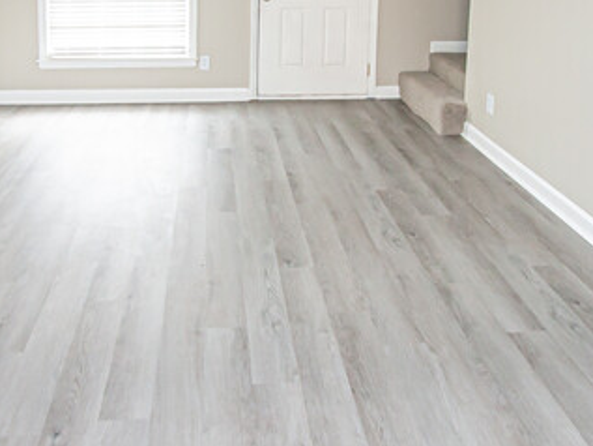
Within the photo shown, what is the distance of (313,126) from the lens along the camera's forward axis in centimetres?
723

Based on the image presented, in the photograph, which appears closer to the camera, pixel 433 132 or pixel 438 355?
pixel 438 355

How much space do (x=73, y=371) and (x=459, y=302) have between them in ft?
5.01

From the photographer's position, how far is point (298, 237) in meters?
4.69

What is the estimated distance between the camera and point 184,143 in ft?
21.8

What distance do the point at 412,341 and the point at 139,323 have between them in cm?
99

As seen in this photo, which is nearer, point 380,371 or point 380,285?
point 380,371

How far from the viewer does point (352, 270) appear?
426 centimetres

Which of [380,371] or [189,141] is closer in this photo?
[380,371]

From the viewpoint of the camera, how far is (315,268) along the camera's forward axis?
427cm

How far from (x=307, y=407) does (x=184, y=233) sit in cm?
183

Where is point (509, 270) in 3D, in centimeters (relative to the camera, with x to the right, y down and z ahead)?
(92, 20, 430)

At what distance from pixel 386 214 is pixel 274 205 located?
59cm

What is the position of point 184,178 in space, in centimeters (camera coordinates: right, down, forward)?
(-65, -25, 572)

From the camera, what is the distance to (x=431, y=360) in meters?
3.39

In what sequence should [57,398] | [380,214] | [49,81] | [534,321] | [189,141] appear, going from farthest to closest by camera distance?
1. [49,81]
2. [189,141]
3. [380,214]
4. [534,321]
5. [57,398]

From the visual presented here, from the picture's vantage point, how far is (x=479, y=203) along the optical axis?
5.34 meters

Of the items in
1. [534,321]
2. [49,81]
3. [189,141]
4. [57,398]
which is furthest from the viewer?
[49,81]

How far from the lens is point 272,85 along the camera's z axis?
26.8 ft

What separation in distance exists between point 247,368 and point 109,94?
519 cm

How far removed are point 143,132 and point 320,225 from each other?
2546mm

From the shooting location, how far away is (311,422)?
2.95 meters

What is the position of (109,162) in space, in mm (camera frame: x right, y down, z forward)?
(-1153, -375, 6111)
